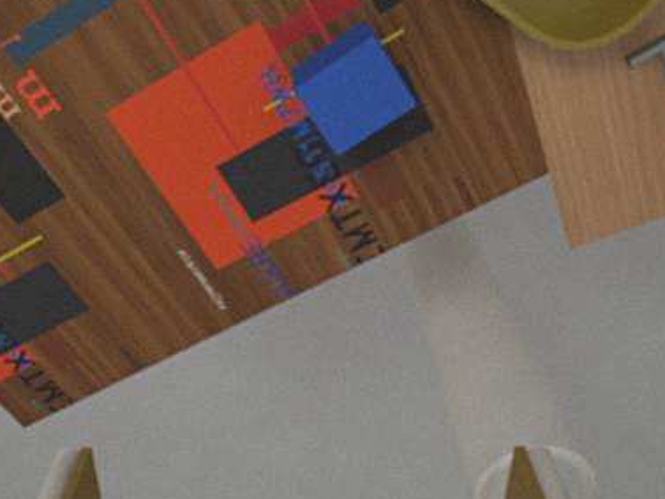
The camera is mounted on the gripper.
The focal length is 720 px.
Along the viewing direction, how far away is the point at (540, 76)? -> 41 cm.
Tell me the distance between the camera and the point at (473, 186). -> 44 cm or so.
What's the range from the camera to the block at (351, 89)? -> Around 37 cm.
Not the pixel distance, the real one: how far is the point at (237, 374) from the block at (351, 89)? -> Approximately 136 cm.
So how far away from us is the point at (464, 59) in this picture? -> 40 cm or so.
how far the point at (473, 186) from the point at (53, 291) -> Best guess: 28 cm.
